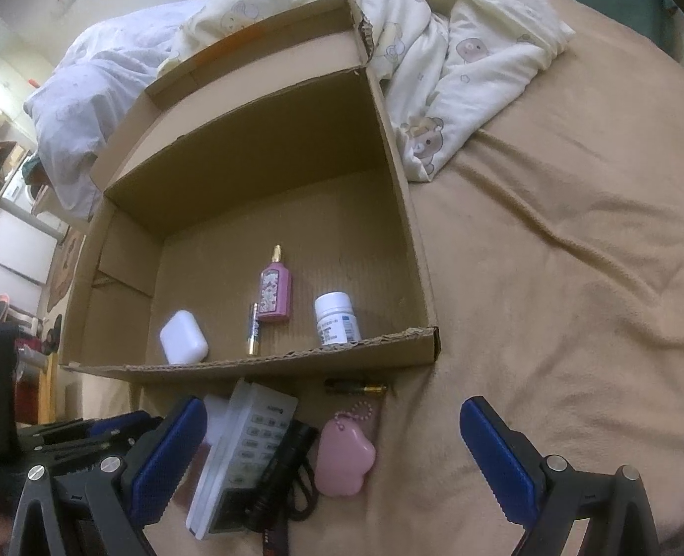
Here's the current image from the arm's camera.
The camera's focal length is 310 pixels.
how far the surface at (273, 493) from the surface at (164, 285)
Approx. 23.9 cm.
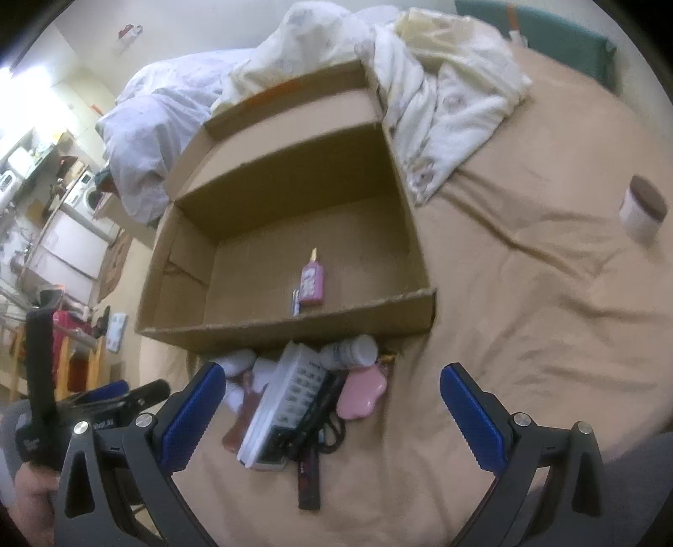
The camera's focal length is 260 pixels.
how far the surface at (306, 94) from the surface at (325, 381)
Approx. 39.4 cm.
